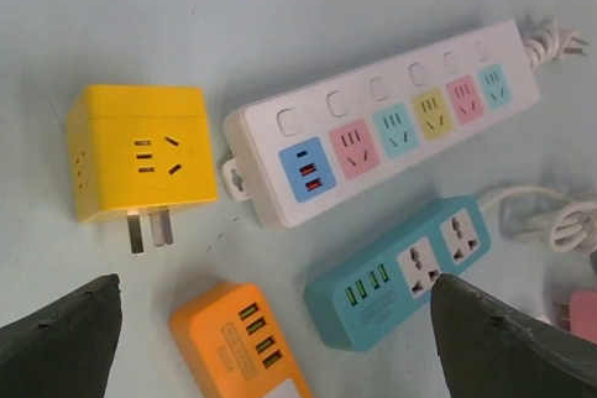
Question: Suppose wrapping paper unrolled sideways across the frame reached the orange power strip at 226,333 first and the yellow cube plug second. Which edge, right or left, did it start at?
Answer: Right.

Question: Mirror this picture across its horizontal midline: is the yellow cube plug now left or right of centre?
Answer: Left.

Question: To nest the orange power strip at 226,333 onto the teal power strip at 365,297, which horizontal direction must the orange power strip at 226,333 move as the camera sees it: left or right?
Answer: Right.

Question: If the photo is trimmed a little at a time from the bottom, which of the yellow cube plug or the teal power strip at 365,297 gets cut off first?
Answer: The teal power strip.

